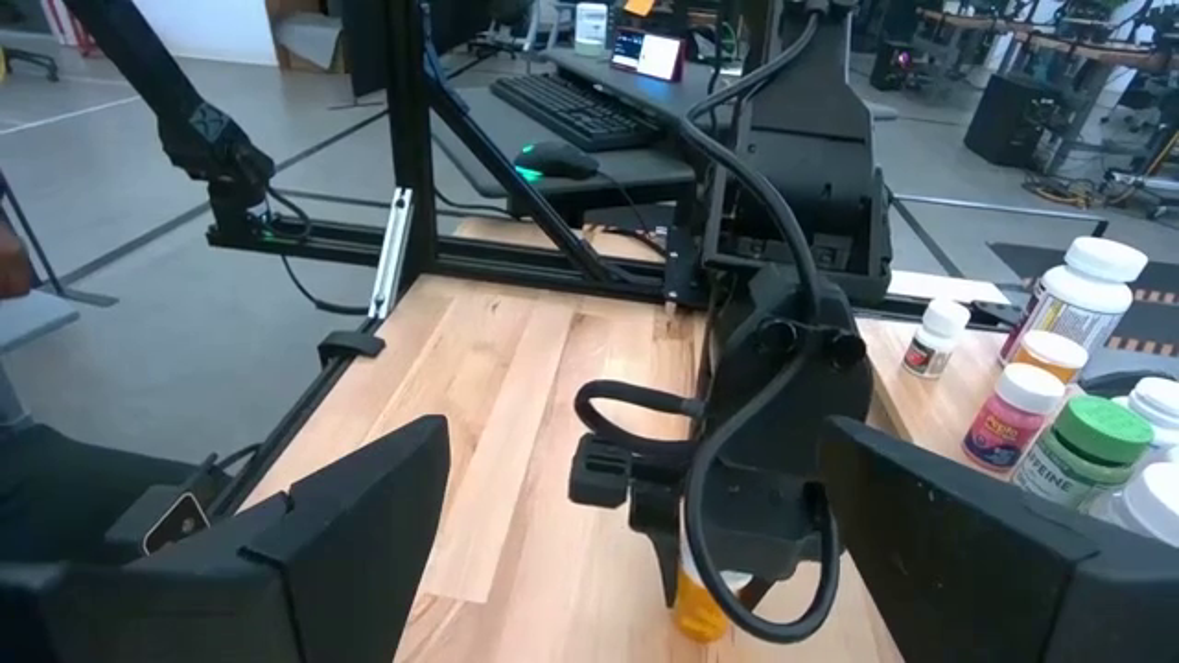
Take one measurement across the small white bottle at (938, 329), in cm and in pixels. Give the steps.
Real size ≈ 7.3 cm
Opposite edges: (917, 374), (953, 301)
Size in the image = √((953 − 917)² + (374 − 301)²) = 81 px
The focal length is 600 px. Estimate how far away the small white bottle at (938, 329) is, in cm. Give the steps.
Distance from the camera = focal length × real size / size in the image = 600 × 7.3 / 81 = 54.1 cm
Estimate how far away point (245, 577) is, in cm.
5.4
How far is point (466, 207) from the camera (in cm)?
81.2
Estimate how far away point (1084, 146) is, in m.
3.88
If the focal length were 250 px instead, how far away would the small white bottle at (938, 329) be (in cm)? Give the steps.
Distance from the camera = focal length × real size / size in the image = 250 × 7.3 / 81 = 22.5 cm
